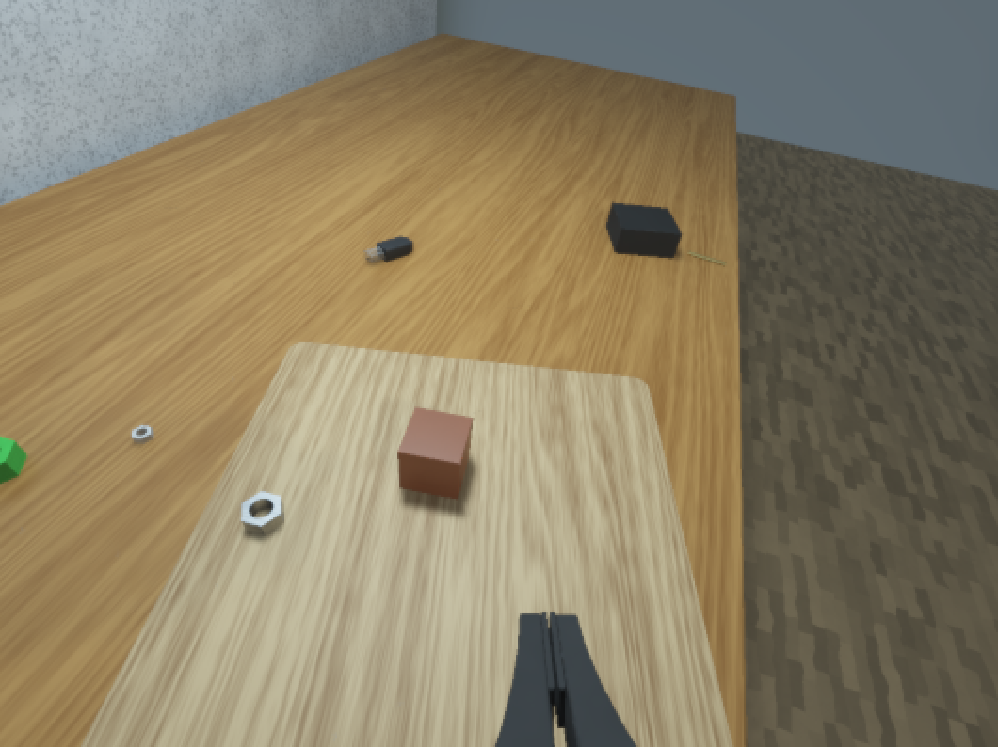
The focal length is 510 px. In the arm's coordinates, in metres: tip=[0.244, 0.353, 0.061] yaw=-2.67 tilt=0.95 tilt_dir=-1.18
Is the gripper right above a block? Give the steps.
Block: at (435, 452)
Where the gripper would land if lowered straight down: (496, 742)
Offset right in the picture: about -0.041 m
Offset up in the picture: about 0.129 m
Picture right, in the arm's axes = (cos(yaw), sin(yaw)) = (cos(-2.67), sin(-2.67)) = (-0.891, -0.454)
Picture up, in the arm's axes = (-sin(yaw), cos(yaw)) = (0.454, -0.891)
Move = offset right * picture right + offset up * picture up = -0.041 * (-0.891, -0.454) + 0.129 * (0.454, -0.891) = (0.095, -0.096) m
Goal = tip + move = (0.244, 0.353) + (0.095, -0.096) = (0.339, 0.257) m
Distance to move = sqrt(0.095^2 + (-0.096)^2) = 0.135 m
Lined up (within 0.02 m)? 0.135 >= 0.02, so no
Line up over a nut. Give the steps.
Nut: at (260, 505)
Where the gripper would land if lowered straight down: (496, 742)
Offset right in the picture: about -0.136 m
Offset up in the picture: about 0.106 m
Picture right, in the arm's axes = (cos(yaw), sin(yaw)) = (cos(-2.67), sin(-2.67)) = (-0.891, -0.454)
Picture up, in the arm's axes = (-sin(yaw), cos(yaw)) = (0.454, -0.891)
Move = offset right * picture right + offset up * picture up = -0.136 * (-0.891, -0.454) + 0.106 * (0.454, -0.891) = (0.169, -0.033) m
Goal = tip + move = (0.244, 0.353) + (0.169, -0.033) = (0.413, 0.320) m
Distance to move = sqrt(0.169^2 + (-0.033)^2) = 0.172 m
Lined up before the move (within 0.02 m)? 0.172 >= 0.02, so no
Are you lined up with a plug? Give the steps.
Plug: at (390, 249)
Where the gripper would land if lowered straight down: (496, 742)
Offset right in the picture: about -0.111 m
Offset up in the picture: about 0.380 m
Picture right, in the arm's axes = (cos(yaw), sin(yaw)) = (cos(-2.67), sin(-2.67)) = (-0.891, -0.454)
Picture up, in the arm's axes = (-sin(yaw), cos(yaw)) = (0.454, -0.891)
Move = offset right * picture right + offset up * picture up = -0.111 * (-0.891, -0.454) + 0.380 * (0.454, -0.891) = (0.271, -0.288) m
Goal = tip + move = (0.244, 0.353) + (0.271, -0.288) = (0.515, 0.065) m
Distance to move = sqrt(0.271^2 + (-0.288)^2) = 0.395 m
Lined up (within 0.02 m)? 0.395 >= 0.02, so no
